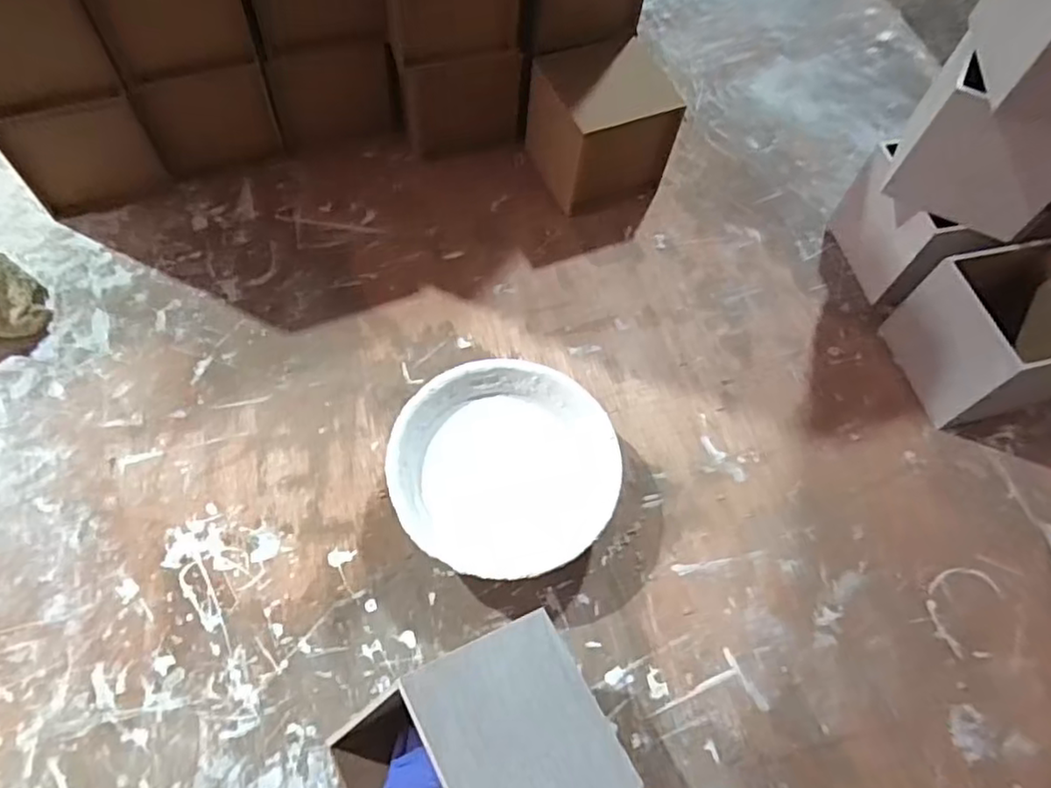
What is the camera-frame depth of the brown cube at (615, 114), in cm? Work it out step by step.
Edge pixels: (608, 40), (607, 199)
Real span parallel to the image plane ≈ 16.2 cm
Apparent span = √((608 − 607)² + (199 − 40)²) = 159 px
Focal length ≈ 660 px
Depth = focal length × real span ÷ apparent span = 660 × 16.2 ÷ 159 = 67.2 cm
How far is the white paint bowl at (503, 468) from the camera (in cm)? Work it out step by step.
Edge pixels: (384, 468), (623, 468)
Real span parallel to the image plane ≈ 18.8 cm
Apparent span = 623 − 384 = 239 px
Depth = focal length × real span ÷ apparent span = 660 × 18.8 ÷ 239 = 51.9 cm
